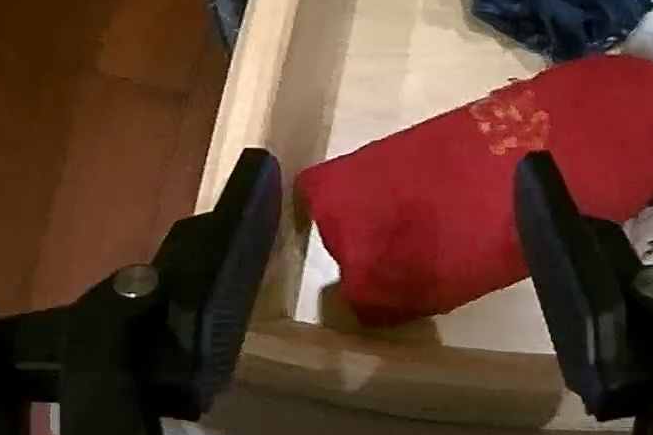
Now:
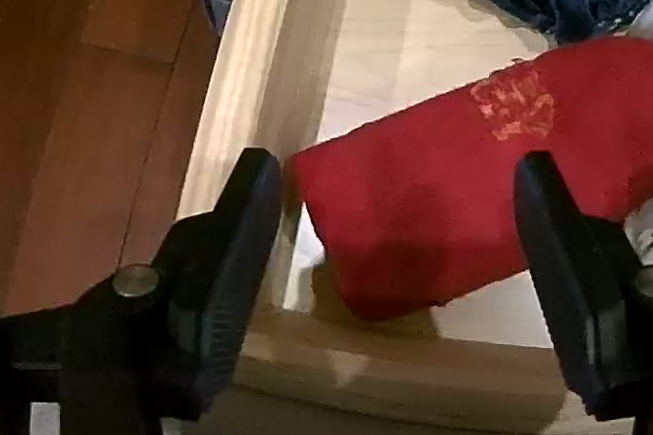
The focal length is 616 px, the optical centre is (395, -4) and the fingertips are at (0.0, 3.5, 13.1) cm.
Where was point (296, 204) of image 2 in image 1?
[306, 219]
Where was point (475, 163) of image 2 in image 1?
[475, 177]
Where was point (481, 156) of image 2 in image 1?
[480, 171]
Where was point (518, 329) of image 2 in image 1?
[520, 336]
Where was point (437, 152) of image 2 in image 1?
[439, 168]
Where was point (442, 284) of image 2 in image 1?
[445, 292]
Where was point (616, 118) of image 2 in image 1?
[610, 131]
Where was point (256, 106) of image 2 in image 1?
[264, 124]
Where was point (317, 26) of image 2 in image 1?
[322, 51]
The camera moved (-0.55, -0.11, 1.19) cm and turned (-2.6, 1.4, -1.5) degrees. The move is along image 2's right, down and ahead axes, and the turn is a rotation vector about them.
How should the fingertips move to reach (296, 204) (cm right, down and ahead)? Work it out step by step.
Match in image 1: (306, 219)
Lens distortion: too large to triangulate
Depth ≈ 20.1 cm
Right of the camera ≈ -3.4 cm
Down from the camera ≈ 7.1 cm
From the fingertips = (right, down, depth) − fingertips = (-3.4, 7.1, 20.1) − (0.0, 3.5, 13.1) = (-3.4, 3.6, 7.0) cm
Between the fingers? no
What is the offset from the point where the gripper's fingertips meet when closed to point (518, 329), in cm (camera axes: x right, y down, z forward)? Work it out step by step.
Match in image 1: (520, 336)
Lens distortion: too large to triangulate
Depth ≈ 19.2 cm
Right of the camera ≈ 4.4 cm
Down from the camera ≈ 11.8 cm
From the fingertips = (right, down, depth) − fingertips = (4.4, 11.8, 19.2) − (0.0, 3.5, 13.1) = (4.4, 8.3, 6.1) cm
Between the fingers? no
